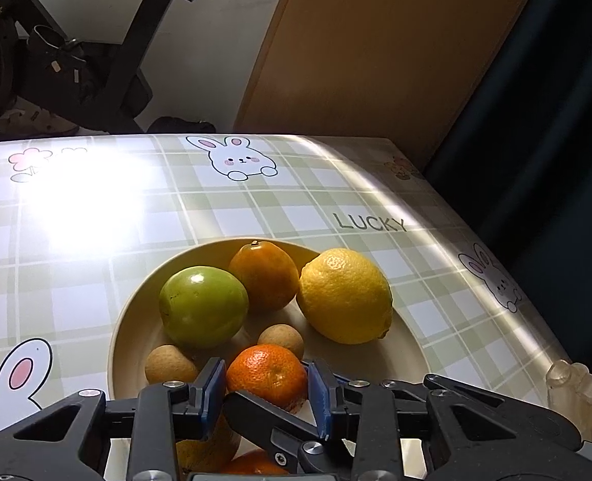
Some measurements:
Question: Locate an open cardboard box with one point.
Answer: I can't answer that: there isn't an open cardboard box in the photo.

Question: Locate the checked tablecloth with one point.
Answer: (17,264)

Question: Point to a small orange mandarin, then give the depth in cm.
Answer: (268,377), 14.2 cm

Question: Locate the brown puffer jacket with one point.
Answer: This image doesn't seem to have a brown puffer jacket in it.

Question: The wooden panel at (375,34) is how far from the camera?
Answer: 46.0 cm

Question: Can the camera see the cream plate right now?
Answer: Yes

